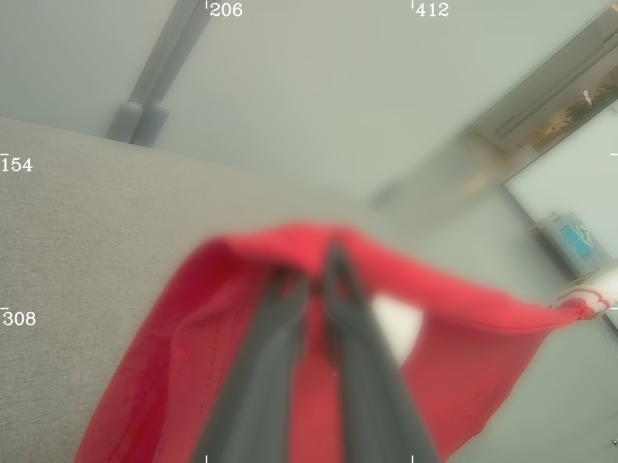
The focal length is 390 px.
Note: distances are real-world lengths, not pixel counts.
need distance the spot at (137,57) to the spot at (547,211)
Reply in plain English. 3.88 m
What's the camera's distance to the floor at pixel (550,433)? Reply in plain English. Looks like 1.49 m.
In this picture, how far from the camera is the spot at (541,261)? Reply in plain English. That's 3.37 m.
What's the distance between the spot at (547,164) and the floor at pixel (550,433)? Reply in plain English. Roughly 2.84 m in a straight line.
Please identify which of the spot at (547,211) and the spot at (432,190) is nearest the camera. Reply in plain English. The spot at (432,190).
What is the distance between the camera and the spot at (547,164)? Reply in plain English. Estimated at 3.60 m.
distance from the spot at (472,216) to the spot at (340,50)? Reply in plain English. Roughly 2.40 m.
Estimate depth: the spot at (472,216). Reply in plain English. About 2.88 m.
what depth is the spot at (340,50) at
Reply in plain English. 0.79 m.
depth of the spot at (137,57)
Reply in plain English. Its depth is about 0.61 m.
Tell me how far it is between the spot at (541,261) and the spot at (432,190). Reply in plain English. About 1.47 m apart.
